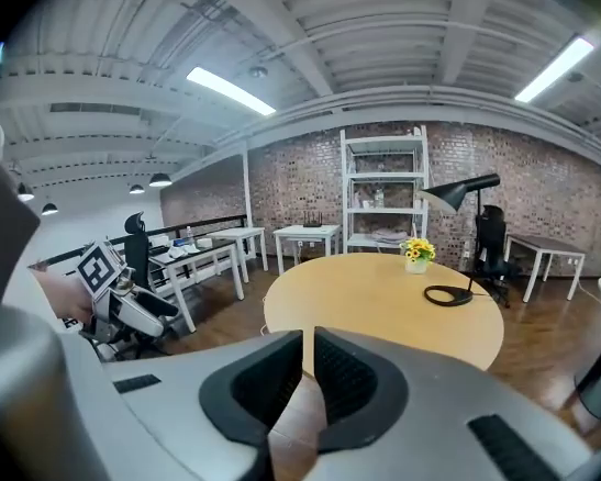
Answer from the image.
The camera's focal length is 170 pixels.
[request] Tell me the distance from the viewpoint to the spot at pixel <211, 193>. Use meters. Digits only.
[reply] 4.53
[request] Work out how far the spot at pixel <388, 125> is from the camera's viewpoint. Use meters. Digits only.
[reply] 2.18
[request] If you measured straight from the spot at pixel <390, 312> to the spot at pixel <413, 336> with a ruler, what would you get? Use meters. Digits only.
[reply] 0.13
[request] Any idea how far the spot at pixel <236, 293> is from the spot at pixel <171, 234>? Use meters. Digits only.
[reply] 2.92
[request] What depth does the camera see the spot at pixel <319, 122> at? Use meters. Digits only.
[reply] 2.59
[request] Taking depth into account, what's the distance between the spot at pixel <388, 125> and the spot at pixel <319, 122>? Use meters. Digits only.
[reply] 1.17
[request] What's the difference between how far the spot at pixel <171, 234> is and how far the spot at pixel <390, 312> is from the camera? Use meters. Digits only.
[reply] 3.22
